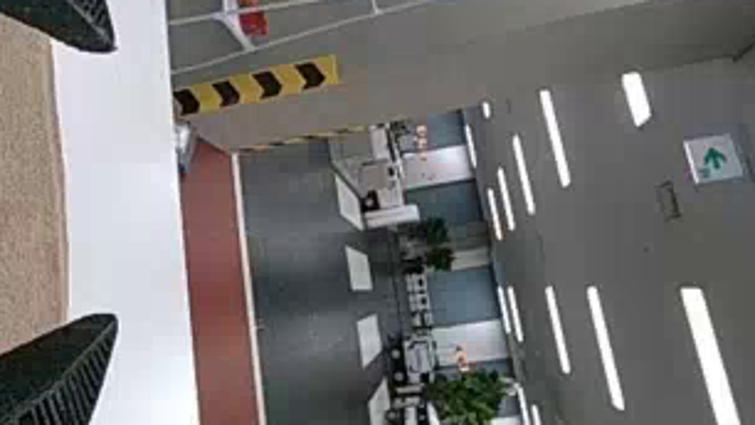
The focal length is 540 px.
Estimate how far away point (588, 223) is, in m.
5.673
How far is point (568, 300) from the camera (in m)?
7.197
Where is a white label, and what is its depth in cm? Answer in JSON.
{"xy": [716, 164], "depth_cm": 268.5}
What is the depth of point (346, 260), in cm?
668.7
